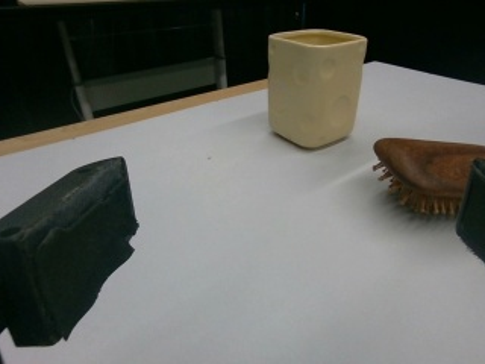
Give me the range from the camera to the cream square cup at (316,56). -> The cream square cup at (316,56) appears at a camera distance of 30.3 cm.
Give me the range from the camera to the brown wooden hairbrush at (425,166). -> The brown wooden hairbrush at (425,166) appears at a camera distance of 25.6 cm.
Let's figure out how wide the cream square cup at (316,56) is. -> The true width of the cream square cup at (316,56) is 9.7 cm.
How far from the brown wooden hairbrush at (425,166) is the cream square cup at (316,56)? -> In the real scene, the cream square cup at (316,56) and the brown wooden hairbrush at (425,166) are separated by 13.8 cm, point to point.
